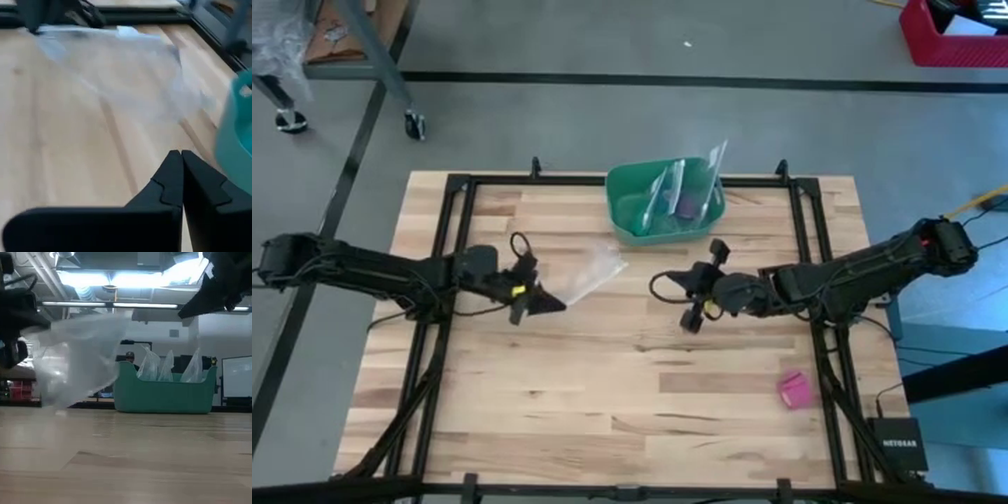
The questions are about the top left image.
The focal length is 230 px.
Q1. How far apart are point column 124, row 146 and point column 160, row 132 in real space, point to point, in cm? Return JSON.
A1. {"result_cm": 6.3}

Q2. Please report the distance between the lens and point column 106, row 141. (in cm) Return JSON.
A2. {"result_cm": 34.1}

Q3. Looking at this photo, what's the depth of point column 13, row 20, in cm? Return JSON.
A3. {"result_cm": 51.8}

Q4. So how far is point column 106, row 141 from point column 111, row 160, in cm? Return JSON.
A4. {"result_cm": 3.4}

